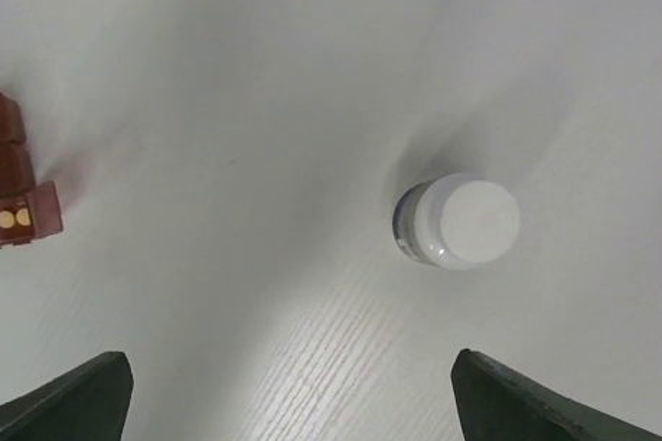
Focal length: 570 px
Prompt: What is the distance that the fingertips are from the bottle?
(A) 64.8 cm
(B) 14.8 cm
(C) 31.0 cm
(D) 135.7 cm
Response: (B)

